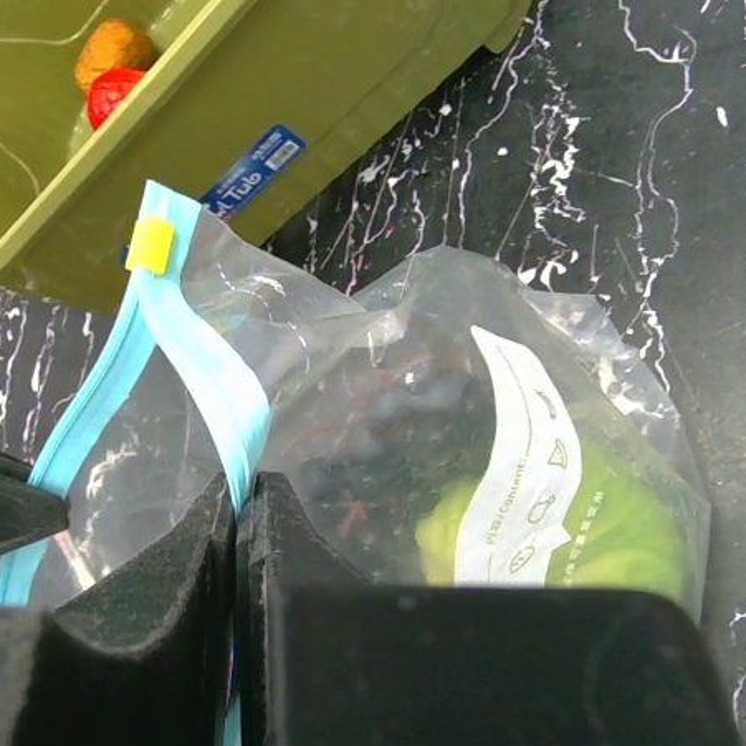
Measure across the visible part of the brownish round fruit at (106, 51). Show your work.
True size ≈ 5.8 cm
Endpoints: (76, 63), (148, 36)
Size in pixels = √((148 - 76)² + (63 - 36)²) = 77 px
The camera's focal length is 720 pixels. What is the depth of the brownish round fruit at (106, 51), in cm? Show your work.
Distance = focal length × true size / size in pixels = 720 × 5.8 / 77 = 54.2 cm
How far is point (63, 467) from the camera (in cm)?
22.5
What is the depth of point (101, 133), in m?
0.32
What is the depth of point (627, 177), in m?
0.34
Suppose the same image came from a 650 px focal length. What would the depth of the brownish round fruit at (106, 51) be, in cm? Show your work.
Distance = focal length × true size / size in pixels = 650 × 5.8 / 77 = 49.0 cm
